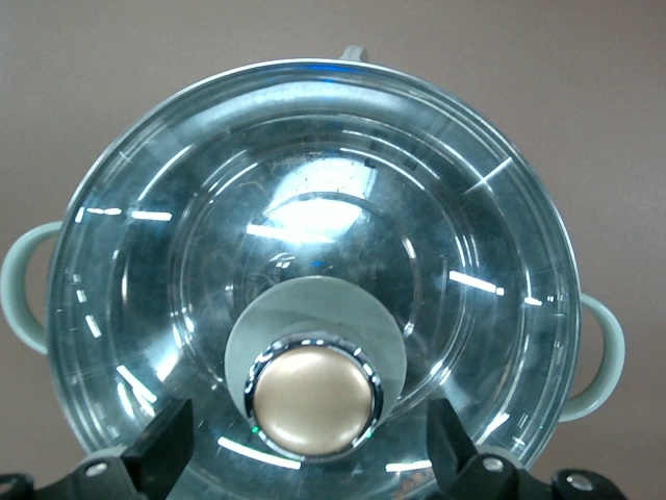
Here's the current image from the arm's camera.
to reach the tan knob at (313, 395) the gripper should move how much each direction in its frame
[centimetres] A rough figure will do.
Reaching the tan knob at (313, 395) means the fingers travel 0 centimeters to the right, 2 centimeters up and 3 centimeters back.
